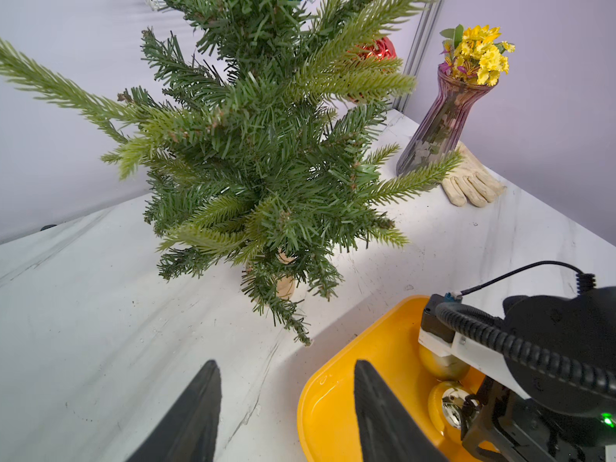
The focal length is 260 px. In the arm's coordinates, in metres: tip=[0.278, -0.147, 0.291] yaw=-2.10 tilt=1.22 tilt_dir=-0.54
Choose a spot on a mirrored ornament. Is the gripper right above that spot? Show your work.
Mirrored ornament: pixel (452, 403)
Going straight down, the gripper lands at: (284, 450)
Error right in the image ≈ 0.190 m
Error up in the image ≈ 0.036 m
Image right, in the arm's axes = (cos(yaw), sin(yaw)) = (cos(-2.10), sin(-2.10)) = (-0.505, -0.863)
Image up, in the arm's axes = (-sin(yaw), cos(yaw)) = (0.863, -0.505)
Move = error right × image right + error up × image up = 0.190 × (-0.505, -0.863) + 0.036 × (0.863, -0.505) = (-0.065, -0.182) m
New position = tip + move = (0.278, -0.147) + (-0.065, -0.182) = (0.213, -0.329) m
Distance to move = √((-0.065)² + (-0.182)²) = 0.193 m
Lined up (within 0.02 m)? 0.193 ≥ 0.02, so no
